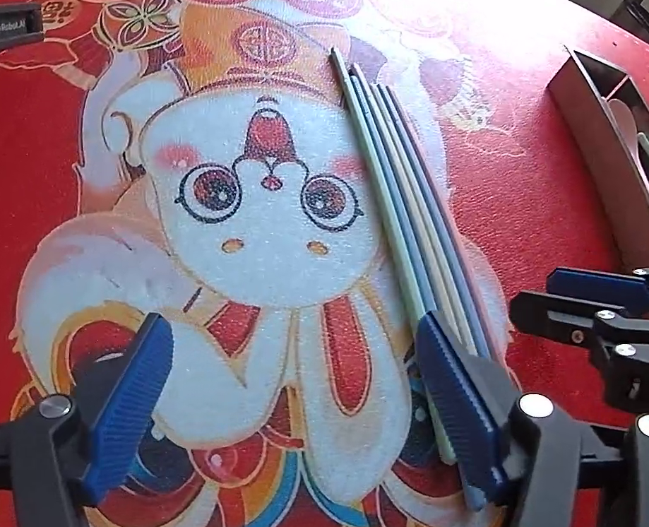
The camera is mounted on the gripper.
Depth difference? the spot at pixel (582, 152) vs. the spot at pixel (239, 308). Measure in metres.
roughly 0.109 m
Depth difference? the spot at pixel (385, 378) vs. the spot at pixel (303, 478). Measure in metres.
roughly 0.025 m
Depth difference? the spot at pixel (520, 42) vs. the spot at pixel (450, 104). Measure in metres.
roughly 0.070 m
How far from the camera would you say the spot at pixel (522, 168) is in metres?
roughly 0.251 m
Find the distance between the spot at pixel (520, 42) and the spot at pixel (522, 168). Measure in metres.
roughly 0.162 m
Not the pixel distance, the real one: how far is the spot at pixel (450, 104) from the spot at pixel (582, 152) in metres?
roughly 0.119 m
